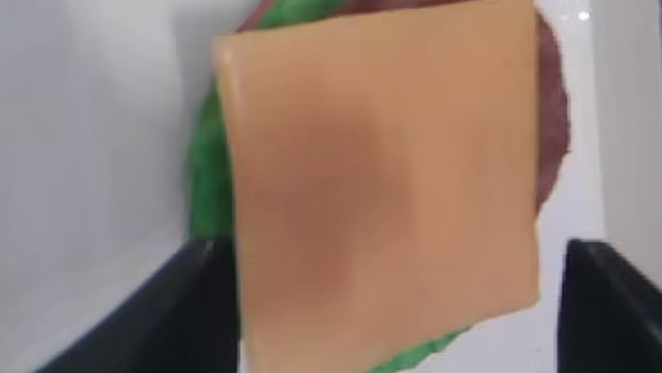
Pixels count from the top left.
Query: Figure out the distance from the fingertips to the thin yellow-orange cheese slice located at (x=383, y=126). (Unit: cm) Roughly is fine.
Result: approx. 7 cm
